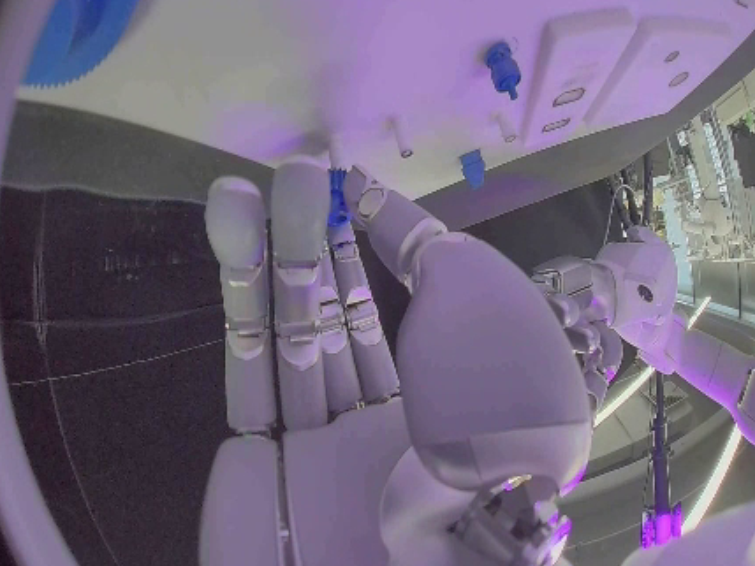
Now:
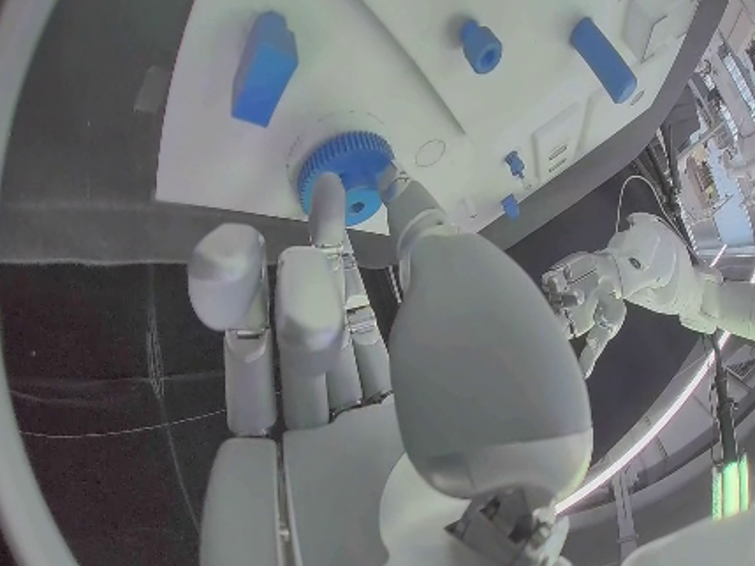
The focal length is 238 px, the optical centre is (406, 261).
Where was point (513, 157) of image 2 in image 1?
[509, 51]
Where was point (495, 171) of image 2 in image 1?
[468, 75]
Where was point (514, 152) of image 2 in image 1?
[514, 43]
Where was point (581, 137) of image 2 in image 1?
[605, 95]
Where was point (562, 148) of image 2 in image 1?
[582, 92]
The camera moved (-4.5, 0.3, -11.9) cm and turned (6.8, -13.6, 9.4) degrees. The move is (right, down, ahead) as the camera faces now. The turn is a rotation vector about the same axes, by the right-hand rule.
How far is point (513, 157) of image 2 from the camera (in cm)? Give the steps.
Same point in image 1: (509, 51)
Lens distortion: too large to triangulate
Estimated depth ≈ 20.2 cm
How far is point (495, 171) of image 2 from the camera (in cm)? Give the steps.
Same point in image 1: (468, 75)
Lens distortion: too large to triangulate
Estimated depth ≈ 22.3 cm
